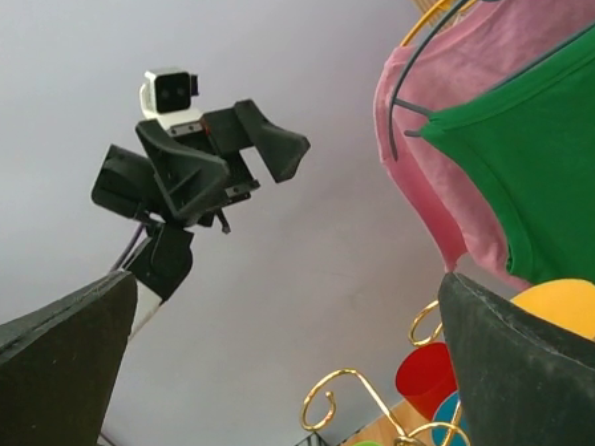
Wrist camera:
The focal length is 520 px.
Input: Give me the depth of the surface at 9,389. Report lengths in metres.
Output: Around 0.090 m
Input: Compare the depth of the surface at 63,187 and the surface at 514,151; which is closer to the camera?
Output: The surface at 514,151
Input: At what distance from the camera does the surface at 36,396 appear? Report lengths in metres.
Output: Around 0.098 m
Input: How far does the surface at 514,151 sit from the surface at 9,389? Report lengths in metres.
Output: Around 0.519 m
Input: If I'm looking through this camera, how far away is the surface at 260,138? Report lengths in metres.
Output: Around 0.539 m
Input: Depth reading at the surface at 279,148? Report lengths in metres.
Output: Around 0.519 m
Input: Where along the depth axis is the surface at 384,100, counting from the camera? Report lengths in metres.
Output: Around 0.643 m
